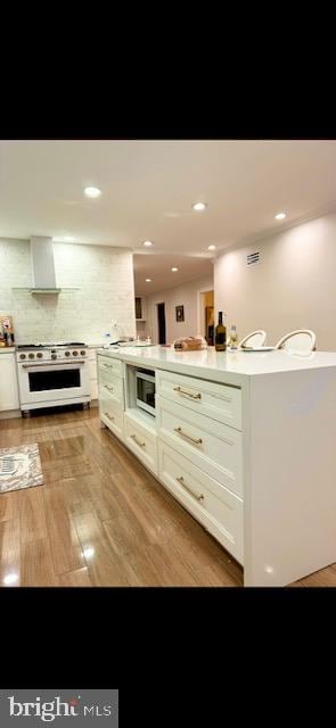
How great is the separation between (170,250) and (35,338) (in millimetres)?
2631

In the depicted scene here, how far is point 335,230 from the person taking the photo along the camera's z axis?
3.62 meters

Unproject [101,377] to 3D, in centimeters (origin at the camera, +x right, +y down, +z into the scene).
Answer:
(-64, 13, 301)

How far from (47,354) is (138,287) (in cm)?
587

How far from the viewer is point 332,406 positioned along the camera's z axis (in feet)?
3.77

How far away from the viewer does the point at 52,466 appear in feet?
7.74

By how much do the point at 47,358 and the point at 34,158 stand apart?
2.27m

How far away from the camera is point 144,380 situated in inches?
85.8

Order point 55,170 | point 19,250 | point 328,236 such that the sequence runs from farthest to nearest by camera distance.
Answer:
point 19,250 > point 328,236 > point 55,170

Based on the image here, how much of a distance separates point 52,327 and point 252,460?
166 inches

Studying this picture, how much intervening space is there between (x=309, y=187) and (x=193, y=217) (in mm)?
1297

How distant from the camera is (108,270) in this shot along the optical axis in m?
4.87

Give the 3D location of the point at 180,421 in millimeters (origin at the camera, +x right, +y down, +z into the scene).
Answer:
(60, 275, 1476)

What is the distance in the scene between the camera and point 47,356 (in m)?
3.99

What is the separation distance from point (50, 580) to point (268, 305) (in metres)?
4.36

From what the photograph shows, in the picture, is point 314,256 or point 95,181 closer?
point 95,181

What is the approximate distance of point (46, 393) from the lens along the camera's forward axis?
400 centimetres

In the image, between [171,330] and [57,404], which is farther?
[171,330]

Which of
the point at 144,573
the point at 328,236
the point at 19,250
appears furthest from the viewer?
the point at 19,250

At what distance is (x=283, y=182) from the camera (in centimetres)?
296

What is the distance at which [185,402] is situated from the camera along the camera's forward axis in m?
1.41

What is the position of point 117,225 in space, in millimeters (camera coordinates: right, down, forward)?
(-637, -1760, 3928)
